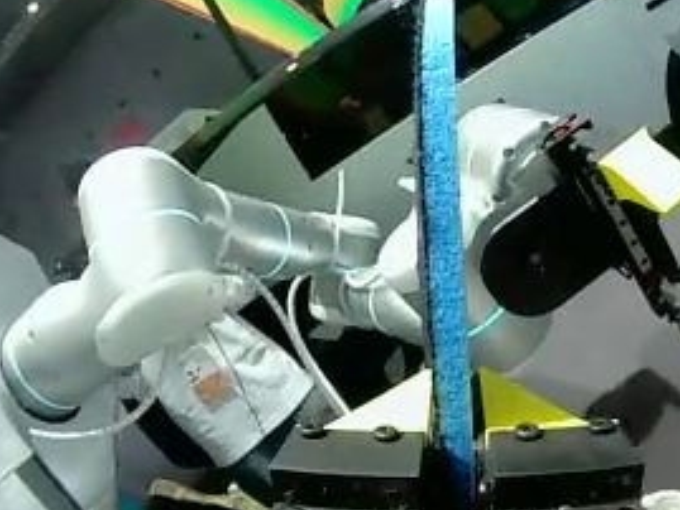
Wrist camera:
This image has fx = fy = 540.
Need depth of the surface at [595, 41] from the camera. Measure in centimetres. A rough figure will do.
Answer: roughly 233 centimetres
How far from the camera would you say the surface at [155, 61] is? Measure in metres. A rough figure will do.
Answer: roughly 5.54 metres
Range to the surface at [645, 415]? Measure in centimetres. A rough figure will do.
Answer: roughly 50 centimetres
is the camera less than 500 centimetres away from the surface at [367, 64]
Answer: yes
